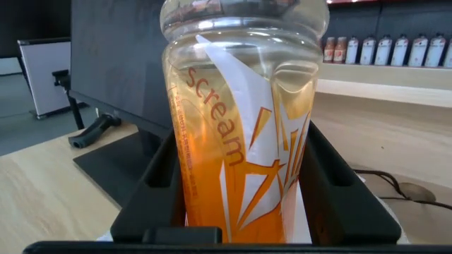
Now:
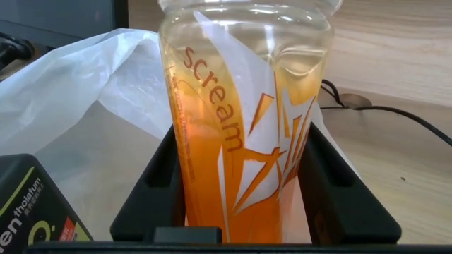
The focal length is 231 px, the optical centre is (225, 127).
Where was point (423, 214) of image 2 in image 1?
out of view
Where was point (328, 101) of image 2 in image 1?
[387, 190]
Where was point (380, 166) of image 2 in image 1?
out of view
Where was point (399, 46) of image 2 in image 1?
out of view
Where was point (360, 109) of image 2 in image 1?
[423, 202]
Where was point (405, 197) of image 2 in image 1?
out of view
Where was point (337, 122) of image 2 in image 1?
[400, 214]
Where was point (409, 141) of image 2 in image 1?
out of view
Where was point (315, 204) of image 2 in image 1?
on the gripper
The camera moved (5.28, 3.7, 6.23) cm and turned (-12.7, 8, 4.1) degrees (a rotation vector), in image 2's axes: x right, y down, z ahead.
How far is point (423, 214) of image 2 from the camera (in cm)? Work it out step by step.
Same point in image 1: out of view, so can't triangulate
Depth ≈ 21.7 cm
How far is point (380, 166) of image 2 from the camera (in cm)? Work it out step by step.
Same point in image 1: out of view, so can't triangulate
Depth ≈ 26.3 cm
